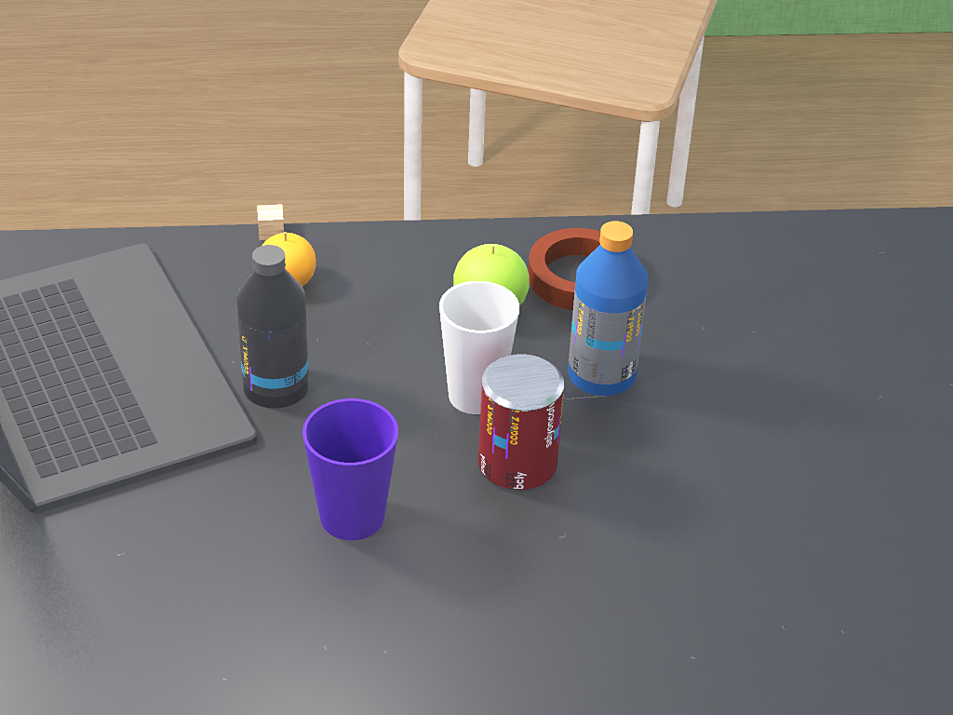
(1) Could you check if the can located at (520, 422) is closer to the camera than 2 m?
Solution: Yes.
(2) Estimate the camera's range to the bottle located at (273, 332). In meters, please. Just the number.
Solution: 1.69
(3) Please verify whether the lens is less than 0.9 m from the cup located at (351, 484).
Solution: No.
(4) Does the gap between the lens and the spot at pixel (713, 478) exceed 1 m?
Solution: Yes.
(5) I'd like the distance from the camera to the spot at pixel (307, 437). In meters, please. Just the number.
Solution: 1.58
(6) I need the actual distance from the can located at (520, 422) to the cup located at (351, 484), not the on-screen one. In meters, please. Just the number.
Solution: 0.16
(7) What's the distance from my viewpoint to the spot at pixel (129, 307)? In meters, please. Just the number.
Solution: 1.84
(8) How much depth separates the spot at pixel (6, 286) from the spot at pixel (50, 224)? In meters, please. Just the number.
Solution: 1.36
